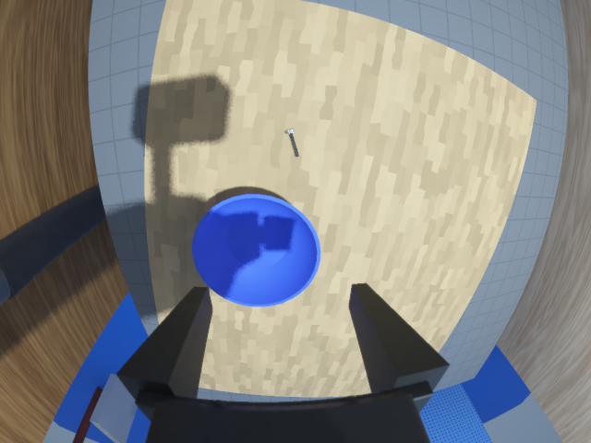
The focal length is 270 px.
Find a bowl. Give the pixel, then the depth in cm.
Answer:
(256, 250), 24.4 cm

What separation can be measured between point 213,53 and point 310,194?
5.77 inches

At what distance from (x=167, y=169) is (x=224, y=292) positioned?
122 millimetres

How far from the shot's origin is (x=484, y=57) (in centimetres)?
18.5

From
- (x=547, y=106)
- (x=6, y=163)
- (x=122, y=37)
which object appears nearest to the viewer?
(x=122, y=37)

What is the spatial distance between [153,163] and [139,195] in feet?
0.12

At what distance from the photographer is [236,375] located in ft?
1.06

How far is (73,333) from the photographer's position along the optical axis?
425mm

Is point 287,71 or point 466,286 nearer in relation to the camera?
point 287,71

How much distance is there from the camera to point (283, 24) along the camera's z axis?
173 millimetres

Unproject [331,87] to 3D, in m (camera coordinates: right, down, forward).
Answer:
(0.029, -0.109, 0.196)

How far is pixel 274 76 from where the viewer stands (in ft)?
0.62

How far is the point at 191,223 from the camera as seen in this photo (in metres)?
0.23

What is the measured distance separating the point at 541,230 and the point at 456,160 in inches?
8.61

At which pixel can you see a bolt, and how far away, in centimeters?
[293, 140], 20.7 centimeters

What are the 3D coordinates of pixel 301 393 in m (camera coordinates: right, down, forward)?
(0.009, 0.265, 0.351)

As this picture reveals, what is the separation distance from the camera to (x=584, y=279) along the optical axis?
0.26 metres

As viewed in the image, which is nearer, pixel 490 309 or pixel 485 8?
pixel 485 8

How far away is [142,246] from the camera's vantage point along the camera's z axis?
24.1 centimetres
